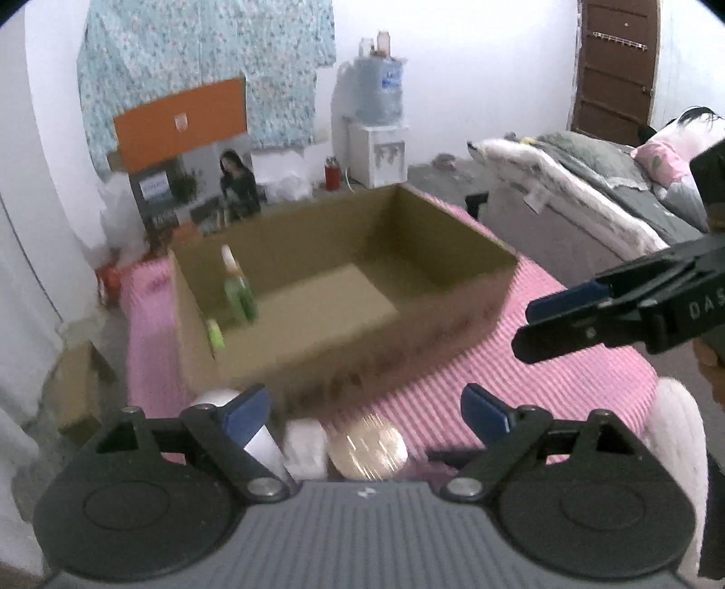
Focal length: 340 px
The range offset of the open brown box at pixel (345, 290) beyond the smaller lime-green tube at pixel (214, 333) is 7 cm.
Looking through the camera, the green bottle at pixel (238, 290) is about 36 cm away.
Measured in 3D, the distance from the green bottle at pixel (238, 290) to the smaller lime-green tube at pixel (214, 333) is 6 cm.
Checking pixel (132, 125) against the pink checked cloth at pixel (567, 381), the one with less depth is the pink checked cloth at pixel (567, 381).
The nearer to the camera, of pixel (513, 111) and pixel (400, 44), is pixel (400, 44).
Taking pixel (196, 533) as the reference, pixel (113, 95) is farther away by 98 cm.
Comparing pixel (562, 221) and pixel (324, 99), the smaller distance from the camera belongs to pixel (562, 221).
The open brown box at pixel (345, 290) and the pink checked cloth at pixel (567, 381) sit about 29 cm from each other.
